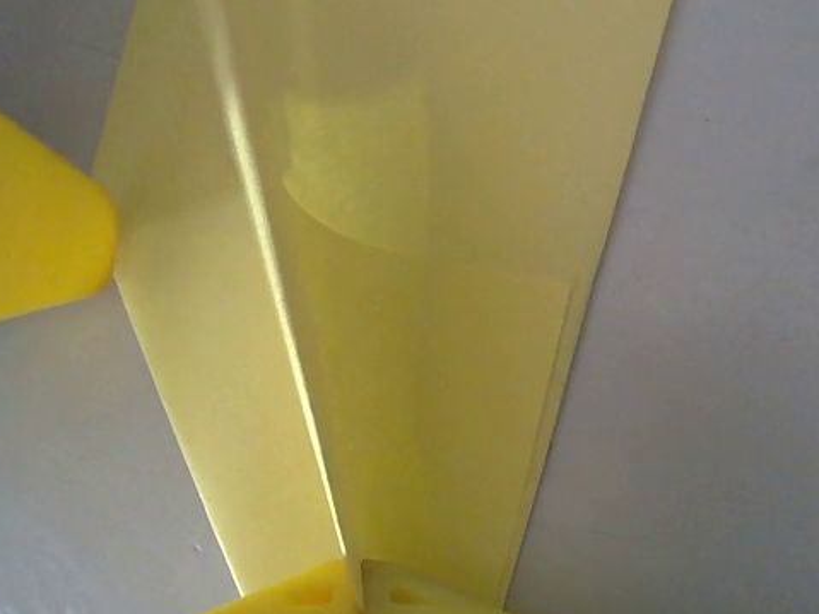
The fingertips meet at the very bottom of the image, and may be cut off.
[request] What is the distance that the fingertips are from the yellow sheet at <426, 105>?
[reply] approximately 74 mm
